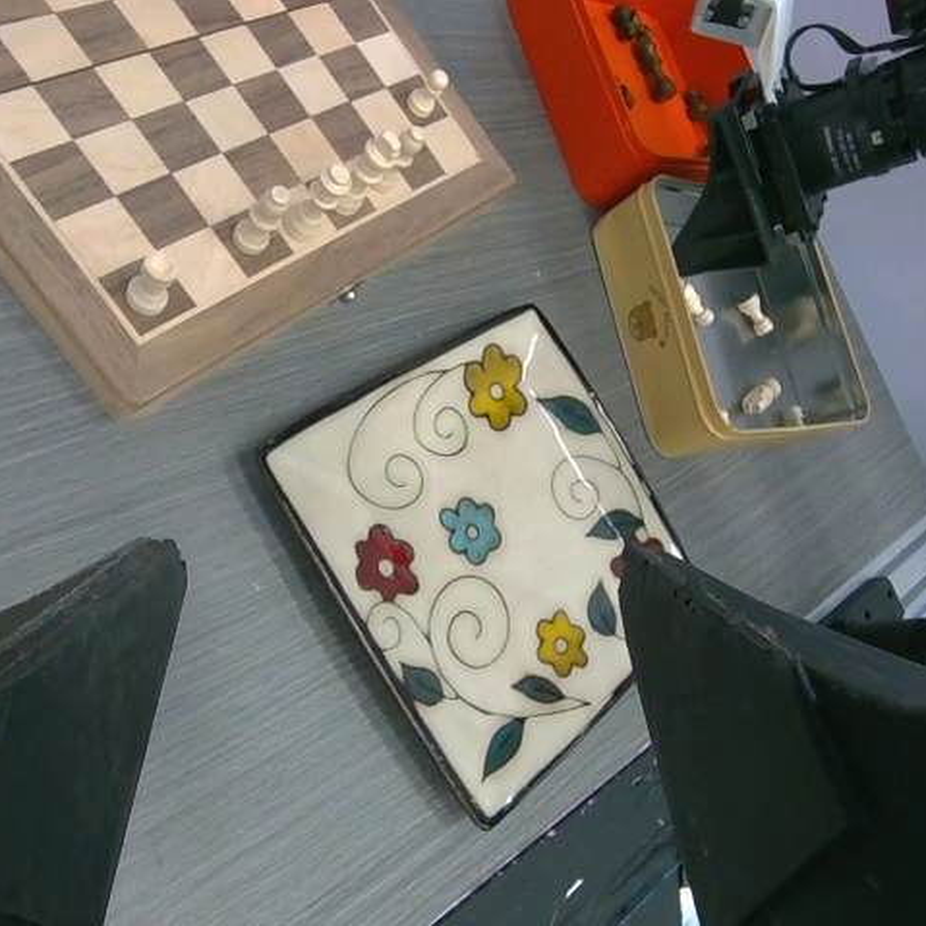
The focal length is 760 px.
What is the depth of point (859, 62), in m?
0.415
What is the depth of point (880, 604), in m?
0.585
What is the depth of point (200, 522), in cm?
34.0
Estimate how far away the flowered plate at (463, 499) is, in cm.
39.6
